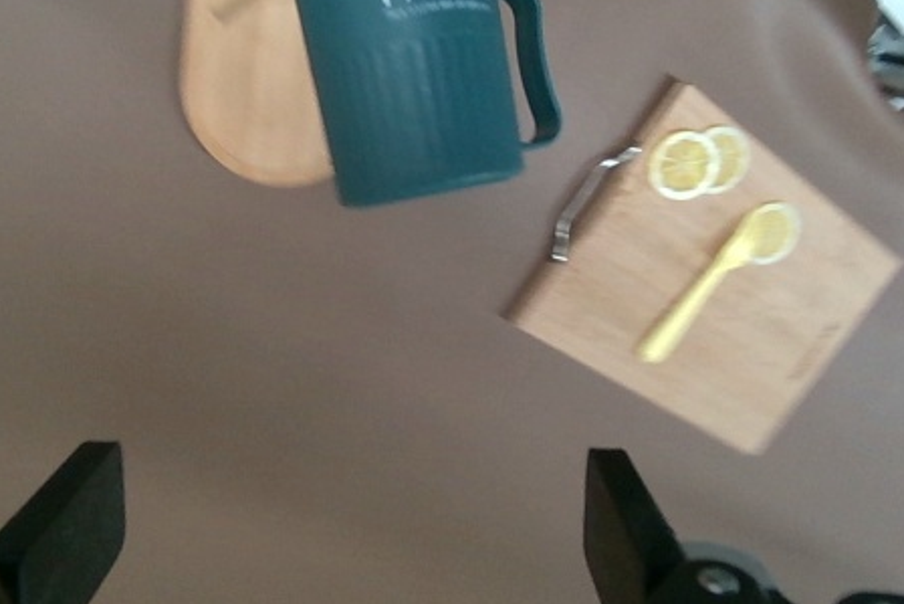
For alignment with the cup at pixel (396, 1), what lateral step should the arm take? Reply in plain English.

Looks like 0.7 cm right.

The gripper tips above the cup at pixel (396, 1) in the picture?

No.

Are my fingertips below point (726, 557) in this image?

No.

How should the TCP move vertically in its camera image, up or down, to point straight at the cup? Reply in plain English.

The gripper should go up.

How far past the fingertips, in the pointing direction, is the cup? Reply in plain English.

Roughly 12.4 cm ahead of the tips.

